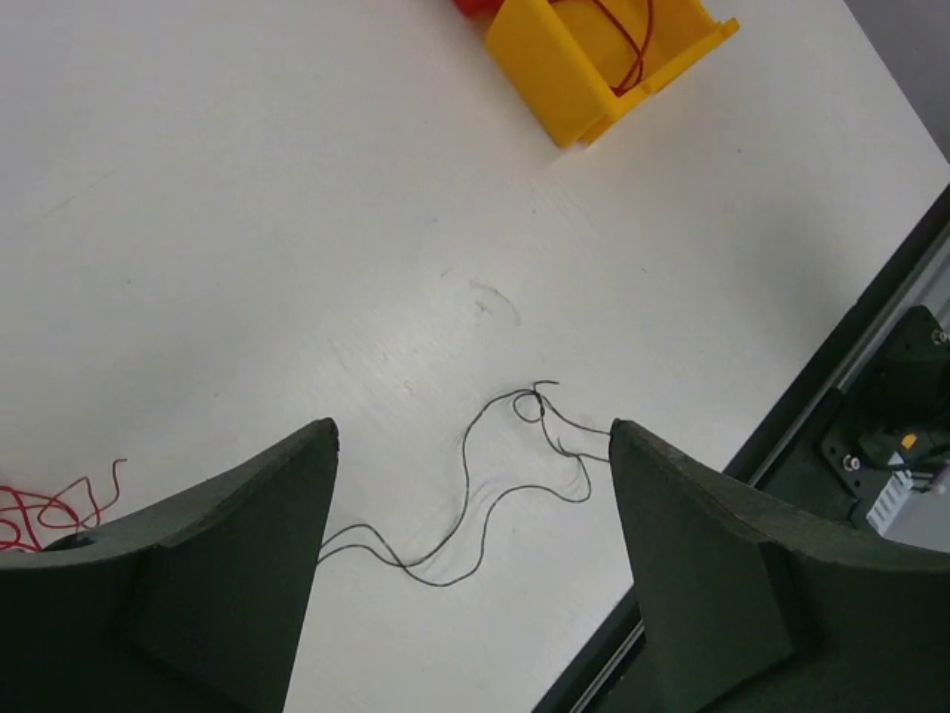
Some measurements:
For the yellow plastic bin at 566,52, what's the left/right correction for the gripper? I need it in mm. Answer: 57 millimeters right
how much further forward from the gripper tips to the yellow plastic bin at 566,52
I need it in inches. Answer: 12.1 inches
